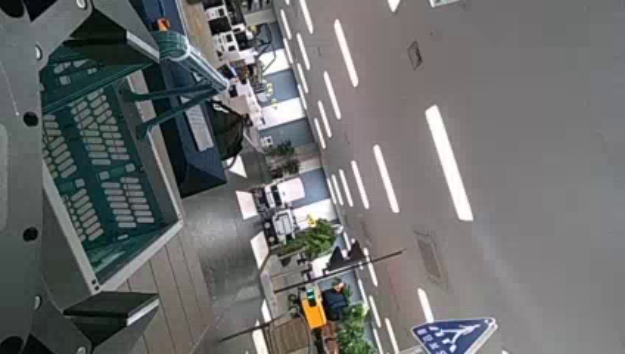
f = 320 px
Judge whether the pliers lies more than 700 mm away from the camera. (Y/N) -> I can't find the pliers in this picture.
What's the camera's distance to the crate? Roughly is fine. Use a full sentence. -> The z-distance from the camera to the crate is 377 mm.
